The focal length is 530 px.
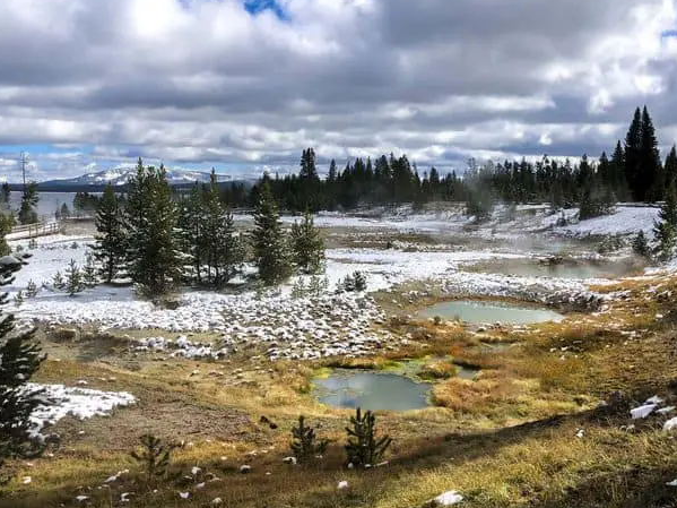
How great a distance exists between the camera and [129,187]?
131 feet

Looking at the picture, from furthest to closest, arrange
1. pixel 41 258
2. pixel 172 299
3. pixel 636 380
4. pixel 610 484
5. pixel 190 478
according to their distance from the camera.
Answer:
pixel 41 258, pixel 172 299, pixel 636 380, pixel 190 478, pixel 610 484

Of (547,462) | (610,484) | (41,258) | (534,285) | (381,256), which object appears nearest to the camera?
(610,484)

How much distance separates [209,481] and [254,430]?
14.9 ft

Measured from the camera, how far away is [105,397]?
18.3 meters

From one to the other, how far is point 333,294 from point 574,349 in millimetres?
15718

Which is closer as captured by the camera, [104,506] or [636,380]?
[104,506]

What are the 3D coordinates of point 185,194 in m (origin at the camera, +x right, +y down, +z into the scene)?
(-15.04, -5.89, 52.02)

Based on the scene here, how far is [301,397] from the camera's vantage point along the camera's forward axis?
21248 mm

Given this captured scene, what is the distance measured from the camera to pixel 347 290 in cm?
3765

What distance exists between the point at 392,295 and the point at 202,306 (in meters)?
13.5

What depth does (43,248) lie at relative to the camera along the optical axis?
197 ft

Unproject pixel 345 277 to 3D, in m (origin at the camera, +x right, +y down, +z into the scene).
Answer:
(0.54, 1.91, 42.40)

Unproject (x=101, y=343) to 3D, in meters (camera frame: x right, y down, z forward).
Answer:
(-12.13, 4.57, 26.89)

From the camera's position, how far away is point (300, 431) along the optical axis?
533 inches

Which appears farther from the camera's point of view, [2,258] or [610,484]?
[2,258]

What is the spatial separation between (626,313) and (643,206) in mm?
51886

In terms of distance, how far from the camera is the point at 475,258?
59805mm

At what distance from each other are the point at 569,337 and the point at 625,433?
1843 centimetres

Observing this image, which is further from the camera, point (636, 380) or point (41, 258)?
point (41, 258)

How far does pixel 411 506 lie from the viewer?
8288 mm

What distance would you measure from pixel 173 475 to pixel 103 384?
28.7ft

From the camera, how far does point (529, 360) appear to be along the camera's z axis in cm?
2477
